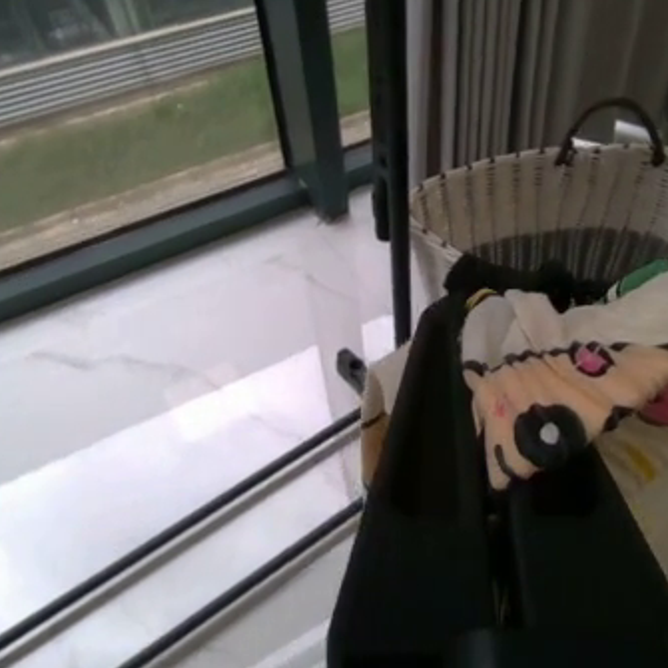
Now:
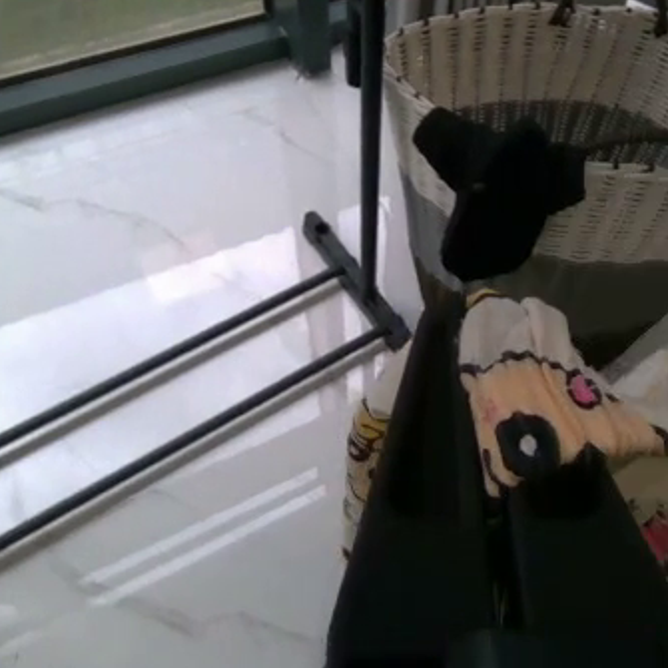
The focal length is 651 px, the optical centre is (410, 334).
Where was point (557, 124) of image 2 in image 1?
[571, 250]
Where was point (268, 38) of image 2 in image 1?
[290, 191]
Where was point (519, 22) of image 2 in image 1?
[527, 167]
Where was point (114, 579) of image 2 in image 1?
out of view
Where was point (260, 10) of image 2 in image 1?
[281, 167]
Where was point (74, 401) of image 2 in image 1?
[126, 560]
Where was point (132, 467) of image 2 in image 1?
[185, 625]
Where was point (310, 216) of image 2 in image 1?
[343, 353]
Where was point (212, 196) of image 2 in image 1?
[247, 342]
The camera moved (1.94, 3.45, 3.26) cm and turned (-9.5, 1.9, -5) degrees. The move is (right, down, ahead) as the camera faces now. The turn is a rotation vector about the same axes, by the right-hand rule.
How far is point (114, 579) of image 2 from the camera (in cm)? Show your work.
Same point in image 1: out of view, so can't triangulate
Depth by eye ~ 84.8 cm
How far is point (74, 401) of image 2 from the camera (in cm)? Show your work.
Same point in image 1: (126, 560)
Lens distortion: small
Corrected for the turn = (126, 560) rotated by (9.5, -1.9, 5) degrees = (98, 422)
Disparity in x = 98 - 74 = 24 px
Pixels from centre = 98 - 410 = -312 px
Depth = (focal length * move right - pixels from centre * move ahead) / disparity = (651 * 1.94 - (-312) * 3.26) / 24 = (1262.94 - (-1017.12)) / 24 = 2280.06 / 24 = 95.0 cm
